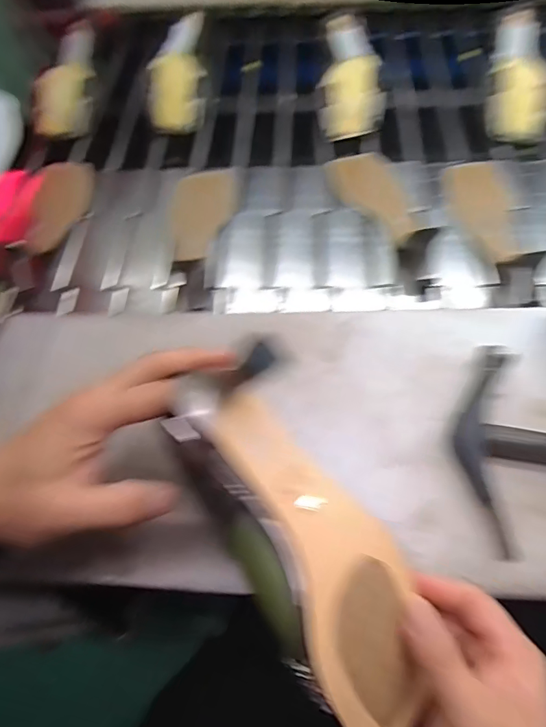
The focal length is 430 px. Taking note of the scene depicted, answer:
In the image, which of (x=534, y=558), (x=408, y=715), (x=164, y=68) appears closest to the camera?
(x=408, y=715)

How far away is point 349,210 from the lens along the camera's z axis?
1.887ft

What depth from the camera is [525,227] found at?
549 mm

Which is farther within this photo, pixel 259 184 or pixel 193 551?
pixel 259 184

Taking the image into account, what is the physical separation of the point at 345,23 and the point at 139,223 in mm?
474

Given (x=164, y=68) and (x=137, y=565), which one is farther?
(x=164, y=68)

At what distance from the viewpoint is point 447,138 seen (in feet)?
2.114

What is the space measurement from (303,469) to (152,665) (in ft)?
2.316

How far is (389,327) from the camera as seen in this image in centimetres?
41.8

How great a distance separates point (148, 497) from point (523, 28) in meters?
0.838

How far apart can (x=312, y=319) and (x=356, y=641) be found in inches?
10.77

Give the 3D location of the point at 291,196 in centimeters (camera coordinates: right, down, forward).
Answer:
(2.6, -23.1, 59.6)

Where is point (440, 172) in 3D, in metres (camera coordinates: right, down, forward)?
(0.233, -0.267, 0.600)

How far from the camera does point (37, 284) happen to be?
1.729ft

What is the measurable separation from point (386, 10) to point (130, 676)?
1.300 metres

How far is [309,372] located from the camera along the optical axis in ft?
1.299

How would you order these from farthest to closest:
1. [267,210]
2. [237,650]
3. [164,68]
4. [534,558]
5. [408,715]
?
[164,68], [267,210], [237,650], [534,558], [408,715]

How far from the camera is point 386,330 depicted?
1.368ft

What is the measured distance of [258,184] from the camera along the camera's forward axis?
61.2cm

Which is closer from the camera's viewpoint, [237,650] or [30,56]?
[237,650]

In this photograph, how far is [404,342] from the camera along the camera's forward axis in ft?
1.343

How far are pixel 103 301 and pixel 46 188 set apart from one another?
0.830 ft

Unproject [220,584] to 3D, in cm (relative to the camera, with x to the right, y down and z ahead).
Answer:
(-4.0, 17.1, 33.3)
